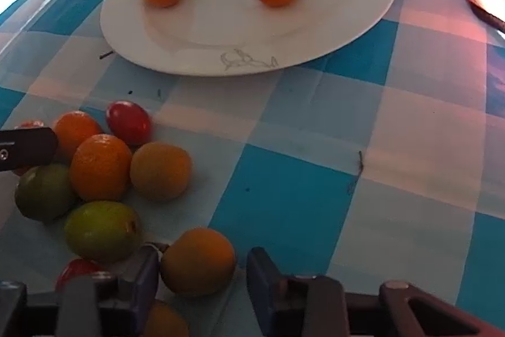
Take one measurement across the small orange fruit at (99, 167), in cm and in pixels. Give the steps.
Physical span ≈ 2.9 cm
Edges: (70, 165), (129, 171)
Span in the image = sqrt((129 - 70)^2 + (171 - 165)^2) = 59 px
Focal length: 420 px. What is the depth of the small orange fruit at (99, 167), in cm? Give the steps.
Distance = focal length * physical span / span in the image = 420 * 2.9 / 59 = 20.6 cm
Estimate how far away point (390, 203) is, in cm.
17.1
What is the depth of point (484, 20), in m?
0.211
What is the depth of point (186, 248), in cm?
14.1
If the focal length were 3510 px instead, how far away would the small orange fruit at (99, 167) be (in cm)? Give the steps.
Distance = focal length * physical span / span in the image = 3510 * 2.9 / 59 = 172.5 cm
